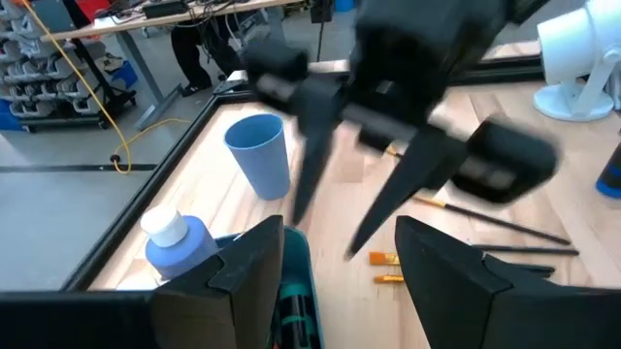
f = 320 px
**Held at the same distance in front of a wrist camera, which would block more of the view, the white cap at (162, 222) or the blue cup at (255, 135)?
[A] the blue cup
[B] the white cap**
A

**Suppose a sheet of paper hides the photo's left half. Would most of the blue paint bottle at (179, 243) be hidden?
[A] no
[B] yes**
B

